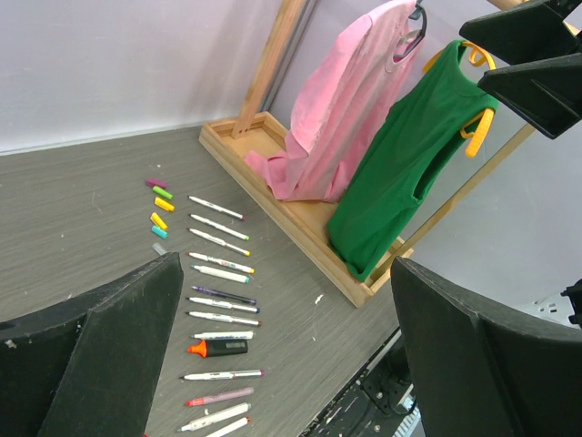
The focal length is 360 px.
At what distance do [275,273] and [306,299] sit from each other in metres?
0.082

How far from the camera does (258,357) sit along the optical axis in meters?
0.607

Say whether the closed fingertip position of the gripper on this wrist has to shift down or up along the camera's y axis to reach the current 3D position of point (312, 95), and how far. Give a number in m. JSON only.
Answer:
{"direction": "up", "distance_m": 0.210}

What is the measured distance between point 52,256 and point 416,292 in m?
0.624

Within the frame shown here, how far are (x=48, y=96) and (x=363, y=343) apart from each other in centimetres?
76.5

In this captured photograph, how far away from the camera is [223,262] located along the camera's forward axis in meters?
0.694

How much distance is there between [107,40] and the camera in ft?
2.141

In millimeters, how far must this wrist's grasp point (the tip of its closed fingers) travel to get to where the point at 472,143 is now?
423

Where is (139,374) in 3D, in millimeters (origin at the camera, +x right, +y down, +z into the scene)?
(-46, 46, 106)

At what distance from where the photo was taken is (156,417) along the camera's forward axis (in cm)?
49.0

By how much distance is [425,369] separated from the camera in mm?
110

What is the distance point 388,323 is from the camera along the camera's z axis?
778 millimetres

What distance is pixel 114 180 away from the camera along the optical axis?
0.716m

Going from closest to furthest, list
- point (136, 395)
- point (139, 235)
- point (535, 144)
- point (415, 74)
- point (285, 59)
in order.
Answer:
point (136, 395), point (139, 235), point (535, 144), point (415, 74), point (285, 59)

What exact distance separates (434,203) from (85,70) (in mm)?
807

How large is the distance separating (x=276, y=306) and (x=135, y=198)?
0.354 metres

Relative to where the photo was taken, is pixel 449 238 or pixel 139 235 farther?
pixel 449 238

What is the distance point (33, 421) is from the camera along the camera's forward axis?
66 mm

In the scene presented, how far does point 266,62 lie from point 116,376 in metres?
0.830

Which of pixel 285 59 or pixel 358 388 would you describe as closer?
pixel 358 388

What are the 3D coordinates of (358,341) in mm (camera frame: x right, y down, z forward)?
(136, 245, 715)

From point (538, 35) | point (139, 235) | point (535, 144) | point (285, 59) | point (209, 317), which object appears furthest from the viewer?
point (285, 59)

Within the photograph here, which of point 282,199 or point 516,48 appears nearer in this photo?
point 516,48

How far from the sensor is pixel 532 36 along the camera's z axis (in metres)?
0.336

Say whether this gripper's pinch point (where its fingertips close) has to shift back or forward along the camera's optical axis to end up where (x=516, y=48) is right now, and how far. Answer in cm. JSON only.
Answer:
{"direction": "forward", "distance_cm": 19.7}

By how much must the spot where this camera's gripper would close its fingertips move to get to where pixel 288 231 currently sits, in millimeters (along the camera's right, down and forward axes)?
(-4, 9, 667)

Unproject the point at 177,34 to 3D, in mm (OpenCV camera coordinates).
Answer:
(-238, -389, 739)
